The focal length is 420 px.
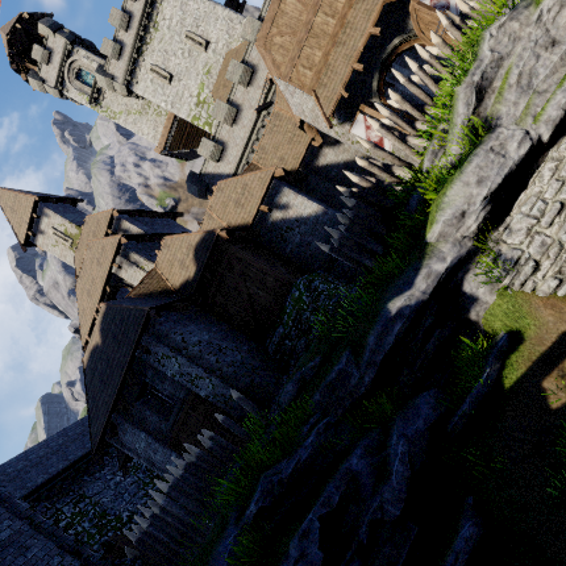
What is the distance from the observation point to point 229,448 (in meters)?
11.7

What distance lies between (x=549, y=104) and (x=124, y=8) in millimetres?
44041

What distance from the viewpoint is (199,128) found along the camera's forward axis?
1805 inches

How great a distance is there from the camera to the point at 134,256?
22.7 m

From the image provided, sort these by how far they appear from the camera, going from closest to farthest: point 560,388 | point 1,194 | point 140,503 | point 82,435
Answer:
point 560,388 → point 140,503 → point 82,435 → point 1,194

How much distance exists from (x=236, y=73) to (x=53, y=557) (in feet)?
109

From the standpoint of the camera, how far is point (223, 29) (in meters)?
40.3

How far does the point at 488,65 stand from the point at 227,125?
28324 mm

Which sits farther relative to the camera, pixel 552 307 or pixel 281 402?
pixel 281 402

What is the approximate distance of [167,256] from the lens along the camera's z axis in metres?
20.0

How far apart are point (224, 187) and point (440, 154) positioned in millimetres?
12782

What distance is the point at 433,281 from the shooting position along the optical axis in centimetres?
959

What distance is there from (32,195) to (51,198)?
1.41 meters

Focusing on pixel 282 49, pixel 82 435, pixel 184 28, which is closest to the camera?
pixel 282 49

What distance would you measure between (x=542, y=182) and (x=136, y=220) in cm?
2372

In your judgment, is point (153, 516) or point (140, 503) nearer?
point (153, 516)

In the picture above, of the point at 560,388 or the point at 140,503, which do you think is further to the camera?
the point at 140,503

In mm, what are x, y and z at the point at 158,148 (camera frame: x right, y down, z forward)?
(-12647, -13564, 46031)

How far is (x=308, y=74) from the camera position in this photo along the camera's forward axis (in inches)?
743

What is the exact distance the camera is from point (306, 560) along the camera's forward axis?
6228 millimetres

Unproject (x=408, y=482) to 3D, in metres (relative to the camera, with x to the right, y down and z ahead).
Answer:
(2.33, 3.69, 7.30)

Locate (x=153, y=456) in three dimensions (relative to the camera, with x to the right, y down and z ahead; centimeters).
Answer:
(-515, 694, 1643)

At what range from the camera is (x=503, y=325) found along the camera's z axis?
946 centimetres
